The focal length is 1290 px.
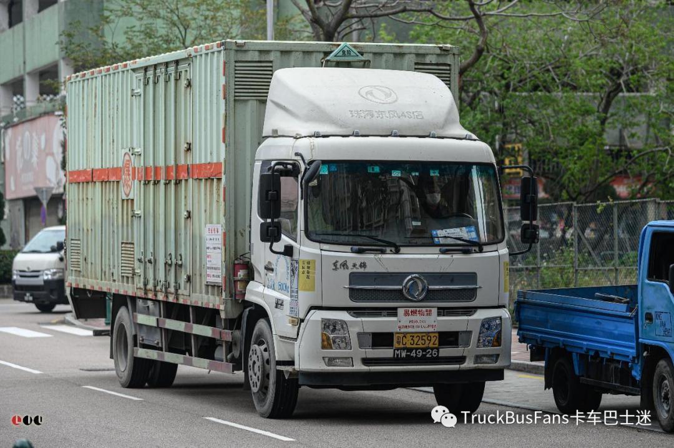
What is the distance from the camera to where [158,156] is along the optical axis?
1536 centimetres

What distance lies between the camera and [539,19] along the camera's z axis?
1256 inches

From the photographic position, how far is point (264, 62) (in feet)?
44.2

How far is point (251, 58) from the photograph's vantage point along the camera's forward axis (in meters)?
13.5

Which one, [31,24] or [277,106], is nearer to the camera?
[277,106]

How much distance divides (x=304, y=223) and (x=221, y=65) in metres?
2.39

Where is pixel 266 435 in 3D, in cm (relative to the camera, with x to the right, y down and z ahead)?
(-62, 187, 1145)

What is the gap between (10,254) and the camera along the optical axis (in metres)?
42.7

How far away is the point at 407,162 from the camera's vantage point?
488 inches

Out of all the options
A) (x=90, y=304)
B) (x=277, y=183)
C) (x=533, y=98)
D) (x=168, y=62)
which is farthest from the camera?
(x=533, y=98)

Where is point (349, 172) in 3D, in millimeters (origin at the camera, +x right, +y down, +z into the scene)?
(121, -488, 12227)

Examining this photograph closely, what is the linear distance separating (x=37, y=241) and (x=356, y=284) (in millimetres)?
23484

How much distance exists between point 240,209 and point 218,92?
4.21 ft

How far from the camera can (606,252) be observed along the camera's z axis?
72.5ft

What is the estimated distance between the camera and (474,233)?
489 inches

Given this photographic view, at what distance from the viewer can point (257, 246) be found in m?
12.9

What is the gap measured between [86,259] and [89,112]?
2018 mm

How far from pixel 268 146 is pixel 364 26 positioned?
22.5m

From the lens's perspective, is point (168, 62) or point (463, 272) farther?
point (168, 62)

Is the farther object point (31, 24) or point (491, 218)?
point (31, 24)

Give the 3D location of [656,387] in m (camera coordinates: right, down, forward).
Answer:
(2.90, 1.48, 11.71)

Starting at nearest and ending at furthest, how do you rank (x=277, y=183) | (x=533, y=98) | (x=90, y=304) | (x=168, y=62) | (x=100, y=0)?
(x=277, y=183)
(x=168, y=62)
(x=90, y=304)
(x=533, y=98)
(x=100, y=0)

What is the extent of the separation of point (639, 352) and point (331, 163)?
3365 mm
